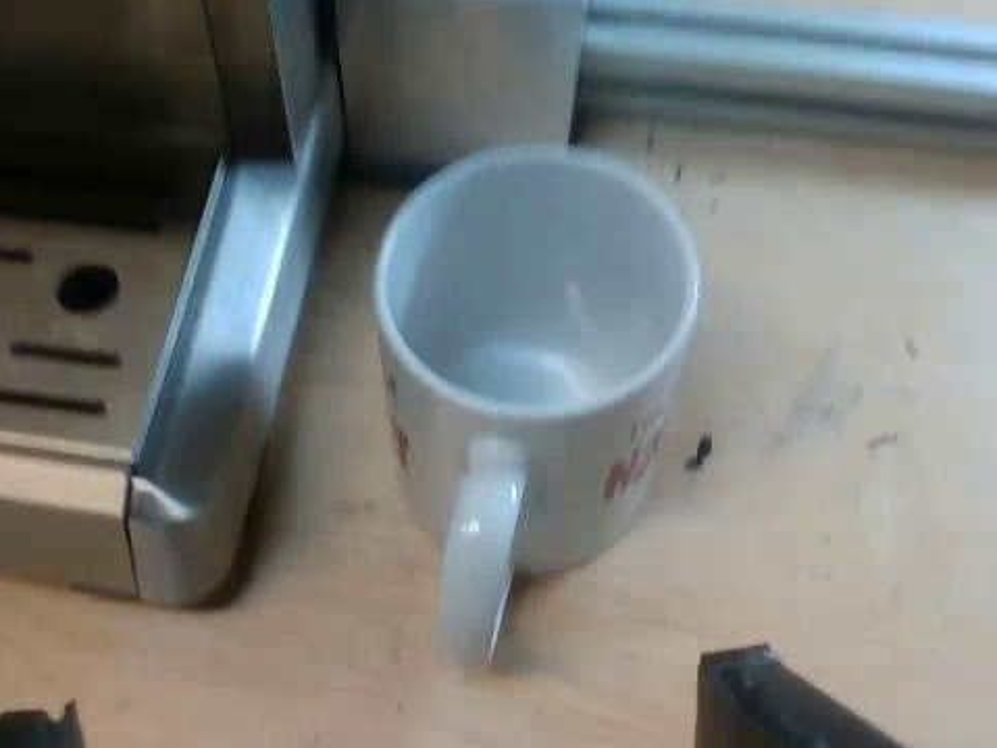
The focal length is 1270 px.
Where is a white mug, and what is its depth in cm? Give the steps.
Location: (542, 271)
Edge pixels: (518, 146), (574, 563)
Size in pixels = sqrt((574 - 518)**2 + (563 - 146)**2) = 421 px
Actual size ~ 12.2 cm
Depth = focal length * actual size / size in pixels = 1270 * 12.2 / 421 = 36.8 cm
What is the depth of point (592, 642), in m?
0.376
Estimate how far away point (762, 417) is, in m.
0.405
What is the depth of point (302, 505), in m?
0.403
